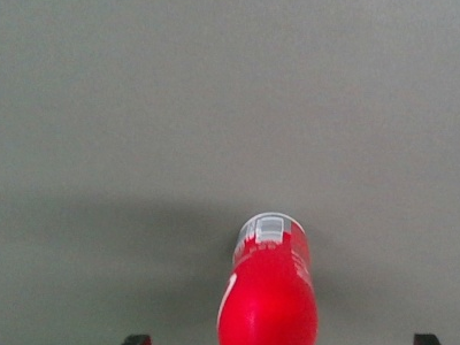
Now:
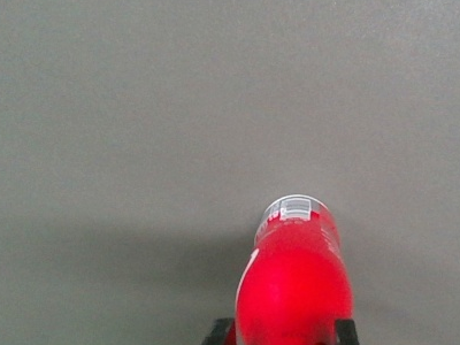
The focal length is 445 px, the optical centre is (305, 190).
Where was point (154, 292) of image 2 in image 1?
[144, 300]
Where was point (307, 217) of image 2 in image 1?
[280, 240]
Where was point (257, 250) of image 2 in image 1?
[234, 275]
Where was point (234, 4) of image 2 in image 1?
[210, 41]
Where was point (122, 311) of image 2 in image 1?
[114, 317]
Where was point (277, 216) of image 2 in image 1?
[253, 238]
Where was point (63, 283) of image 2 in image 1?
[60, 294]
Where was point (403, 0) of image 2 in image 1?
[365, 37]
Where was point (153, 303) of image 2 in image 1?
[143, 309]
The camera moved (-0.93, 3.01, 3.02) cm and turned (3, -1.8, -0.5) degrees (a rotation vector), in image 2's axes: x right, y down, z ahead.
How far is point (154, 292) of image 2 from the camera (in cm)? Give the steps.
Same point in image 1: (144, 300)
Lens distortion: small
With the camera's turn undone = (144, 300) rotated by (-3, 1.8, 0.5) degrees = (156, 322)
Shift in y = 322 - 292 = 30 px
Pixels from centre = 322 - 190 = 132 px
Depth = (focal length · move down - pixels from centre · move ahead) / shift = (445 · 3.01 - 132 · 3.02) / 30 = (1339.45 - 398.64) / 30 = 940.81 / 30 = 31.4 cm
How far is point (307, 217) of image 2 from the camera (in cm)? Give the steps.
Same point in image 1: (280, 240)
Lens distortion: small
With the camera's turn undone = (280, 240) rotated by (-3, 1.8, 0.5) degrees = (293, 264)
Shift in y = 264 - 217 = 47 px
Pixels from centre = 264 - 190 = 74 px
Depth = (focal length · move down - pixels from centre · move ahead) / shift = (445 · 3.01 - 74 · 3.02) / 47 = (1339.45 - 223.48) / 47 = 1115.97 / 47 = 23.7 cm
